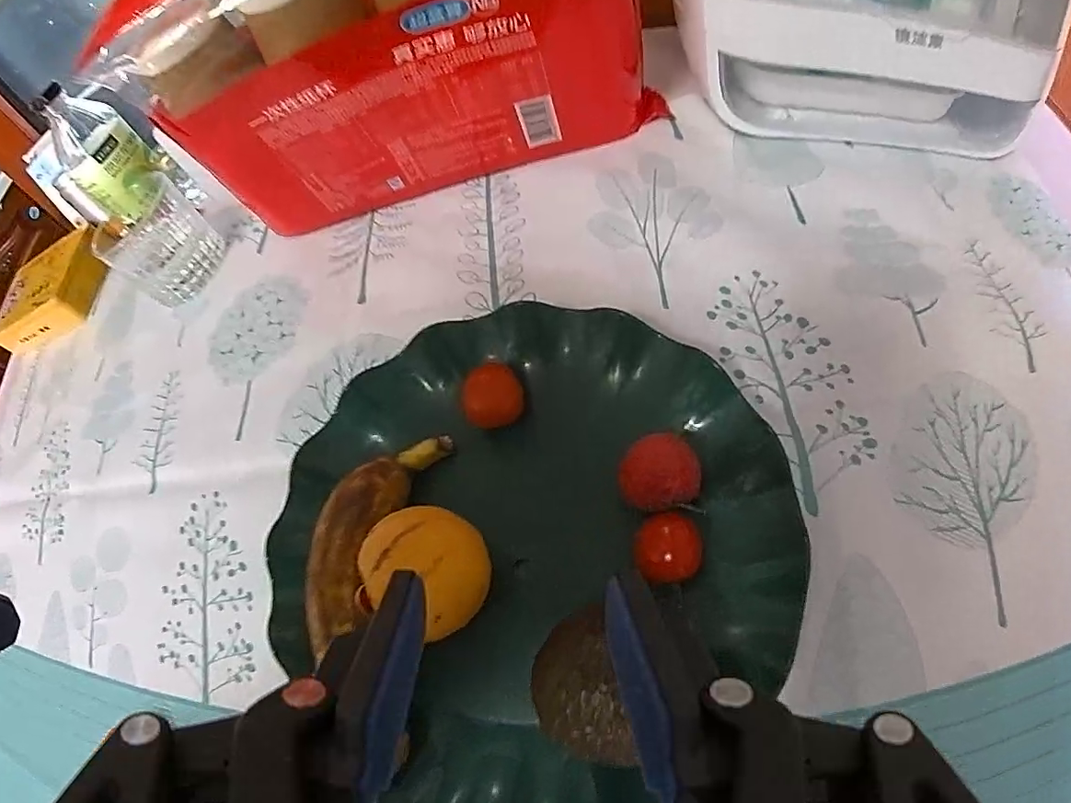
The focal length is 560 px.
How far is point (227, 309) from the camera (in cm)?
36.5
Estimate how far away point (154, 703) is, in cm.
26.7
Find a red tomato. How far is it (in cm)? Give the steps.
Pixel: (668, 543)
Edges: (668, 511), (668, 583)
Span in pixels = 583 - 511 = 72 px
Physical span ≈ 2.8 cm
Depth = focal length × physical span / span in pixels = 560 × 2.8 / 72 = 21.8 cm
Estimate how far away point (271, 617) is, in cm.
23.9
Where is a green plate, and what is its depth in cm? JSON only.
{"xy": [602, 381], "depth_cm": 25.1}
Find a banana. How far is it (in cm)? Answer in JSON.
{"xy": [376, 488], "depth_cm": 24.6}
